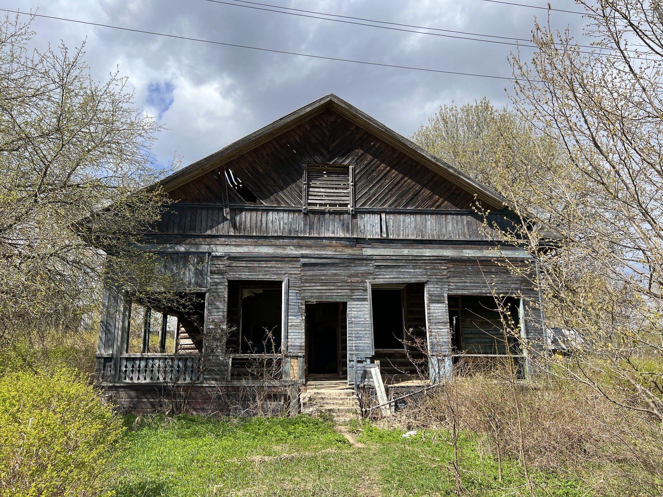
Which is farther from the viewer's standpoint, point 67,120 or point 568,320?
point 67,120

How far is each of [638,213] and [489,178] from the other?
19392mm

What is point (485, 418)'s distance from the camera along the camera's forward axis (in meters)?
7.48

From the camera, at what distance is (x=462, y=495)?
555cm

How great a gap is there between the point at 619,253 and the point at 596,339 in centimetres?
102

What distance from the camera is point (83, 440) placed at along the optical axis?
4.83m

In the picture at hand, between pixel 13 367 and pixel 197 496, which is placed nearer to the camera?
pixel 197 496

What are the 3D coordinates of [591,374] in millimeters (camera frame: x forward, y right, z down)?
(7621, 4461, 2154)

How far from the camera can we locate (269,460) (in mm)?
7477

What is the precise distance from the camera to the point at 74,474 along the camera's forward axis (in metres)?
4.40

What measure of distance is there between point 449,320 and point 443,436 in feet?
24.5

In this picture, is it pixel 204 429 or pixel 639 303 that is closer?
pixel 639 303

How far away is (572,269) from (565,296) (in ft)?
3.23

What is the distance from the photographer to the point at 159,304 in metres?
11.2

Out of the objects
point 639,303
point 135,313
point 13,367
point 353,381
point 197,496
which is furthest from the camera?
point 135,313

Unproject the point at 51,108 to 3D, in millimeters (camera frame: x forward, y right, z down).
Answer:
(9805, -6168, -3093)

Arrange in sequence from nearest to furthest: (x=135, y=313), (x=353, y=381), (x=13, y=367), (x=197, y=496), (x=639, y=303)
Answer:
(x=639, y=303)
(x=197, y=496)
(x=13, y=367)
(x=353, y=381)
(x=135, y=313)

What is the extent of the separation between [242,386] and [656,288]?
958 cm

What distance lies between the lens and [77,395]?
20.2 ft

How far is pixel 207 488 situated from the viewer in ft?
20.1

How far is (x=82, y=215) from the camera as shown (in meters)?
10.2

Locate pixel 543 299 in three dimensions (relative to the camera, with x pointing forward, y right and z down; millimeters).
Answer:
(12531, 5968, 1427)

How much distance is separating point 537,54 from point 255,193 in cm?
914
